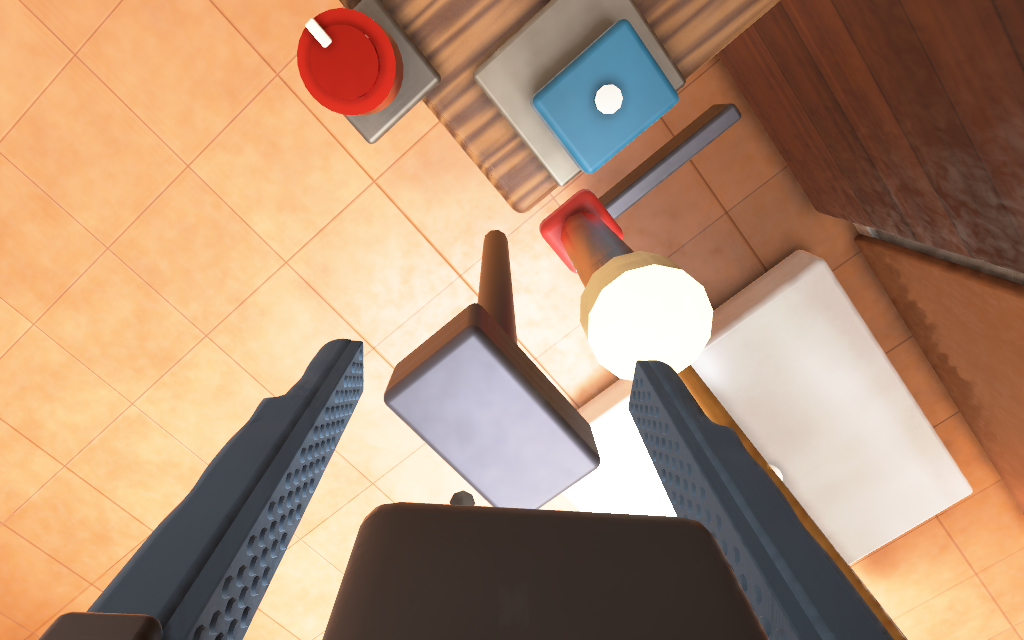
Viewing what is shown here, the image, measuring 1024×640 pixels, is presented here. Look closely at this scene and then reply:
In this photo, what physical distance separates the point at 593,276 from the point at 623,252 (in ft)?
0.168

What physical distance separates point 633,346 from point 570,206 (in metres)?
0.205

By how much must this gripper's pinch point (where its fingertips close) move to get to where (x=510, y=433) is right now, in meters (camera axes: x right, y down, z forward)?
(0.003, 0.038, 0.099)

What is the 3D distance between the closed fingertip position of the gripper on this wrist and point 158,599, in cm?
10.6

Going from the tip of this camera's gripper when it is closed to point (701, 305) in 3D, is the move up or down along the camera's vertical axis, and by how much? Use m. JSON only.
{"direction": "up", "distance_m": 0.023}

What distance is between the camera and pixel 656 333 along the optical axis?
0.246 m

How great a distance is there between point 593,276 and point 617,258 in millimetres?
14

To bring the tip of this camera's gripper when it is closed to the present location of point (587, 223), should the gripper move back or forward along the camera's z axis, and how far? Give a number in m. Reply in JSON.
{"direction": "forward", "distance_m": 0.216}

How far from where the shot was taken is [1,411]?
5.329 ft

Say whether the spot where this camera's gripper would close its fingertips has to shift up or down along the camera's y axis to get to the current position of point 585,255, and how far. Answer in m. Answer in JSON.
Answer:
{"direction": "up", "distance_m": 0.055}

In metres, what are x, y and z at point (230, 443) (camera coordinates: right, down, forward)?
(-0.055, 0.024, 0.108)

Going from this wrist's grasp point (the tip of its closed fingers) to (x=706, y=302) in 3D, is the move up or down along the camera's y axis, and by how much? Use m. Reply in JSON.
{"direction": "up", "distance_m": 0.024}

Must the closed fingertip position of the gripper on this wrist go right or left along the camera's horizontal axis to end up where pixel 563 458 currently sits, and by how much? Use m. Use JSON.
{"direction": "right", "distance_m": 0.029}

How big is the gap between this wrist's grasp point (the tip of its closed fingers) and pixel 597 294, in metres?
0.088

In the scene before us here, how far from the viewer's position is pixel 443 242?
1.487m

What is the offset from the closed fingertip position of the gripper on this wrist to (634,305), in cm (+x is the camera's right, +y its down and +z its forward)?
(5.7, -2.3, 7.3)

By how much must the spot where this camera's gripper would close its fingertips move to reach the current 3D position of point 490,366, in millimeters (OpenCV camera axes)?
(-6, 5, 87)

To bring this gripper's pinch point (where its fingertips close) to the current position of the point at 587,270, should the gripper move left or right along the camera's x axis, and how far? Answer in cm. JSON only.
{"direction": "right", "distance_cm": 4.6}

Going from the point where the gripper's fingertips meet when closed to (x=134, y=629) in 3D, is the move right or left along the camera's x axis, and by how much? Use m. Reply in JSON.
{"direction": "left", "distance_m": 0.041}

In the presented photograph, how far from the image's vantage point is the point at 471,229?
4.845 ft
